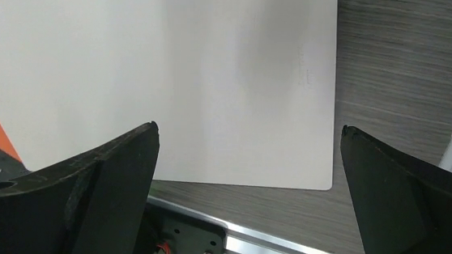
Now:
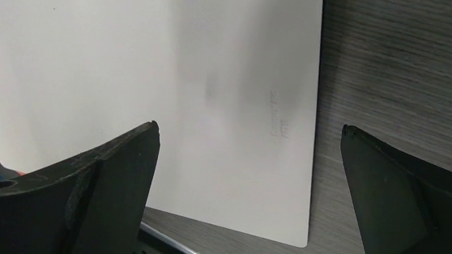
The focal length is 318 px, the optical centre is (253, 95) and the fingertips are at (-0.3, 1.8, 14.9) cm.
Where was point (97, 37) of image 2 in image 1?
[138, 18]
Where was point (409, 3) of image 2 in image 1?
out of view
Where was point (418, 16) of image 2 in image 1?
out of view
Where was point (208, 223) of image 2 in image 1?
[235, 185]
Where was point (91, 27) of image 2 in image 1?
[132, 10]
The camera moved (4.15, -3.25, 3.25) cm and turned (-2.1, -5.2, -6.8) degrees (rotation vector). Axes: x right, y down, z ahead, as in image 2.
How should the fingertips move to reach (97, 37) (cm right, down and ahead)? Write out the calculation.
In image 1: (138, 18)
Lens distortion: small
With the camera's turn undone = (138, 18) rotated by (2.1, 5.2, 6.8) degrees = (179, -3)
Shift in x = 179 − 97 = 82 px
Pixels from centre = 179 − 253 = -74 px
Depth = (focal length × move right − pixels from centre × move ahead) / shift = (318 × 4.15 − (-74) × 3.25) / 82 = (1319.7 − (-240.5)) / 82 = 1560.2 / 82 = 19.0 cm
Right of the camera = (x − centre x) × depth / focal length = (97 − 253) × 19.0 / 318 = -9.3 cm
Down from the camera = (y − centre y) × depth / focal length = (37 − 95) × 19.0 / 318 = -3.5 cm
From the fingertips = (right, down, depth) − fingertips = (-9.3, -3.5, 19.0) − (-0.3, 1.8, 14.9) = (-9.0, -5.3, 4.1) cm
Between the fingers? no
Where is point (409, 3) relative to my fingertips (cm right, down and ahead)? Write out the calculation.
In image 1: out of view, so can't triangulate
Estimated depth ≈ 14.5 cm
Right of the camera = (x − centre x) × depth / focal length = (409 − 253) × 14.5 / 318 = 7.1 cm
Down from the camera = (y − centre y) × depth / focal length = (3 − 95) × 14.5 / 318 = -4.2 cm
From the fingertips = (right, down, depth) − fingertips = (7.1, -4.2, 14.5) − (-0.3, 1.8, 14.9) = (7.4, -6.0, -0.4) cm
Between the fingers? no
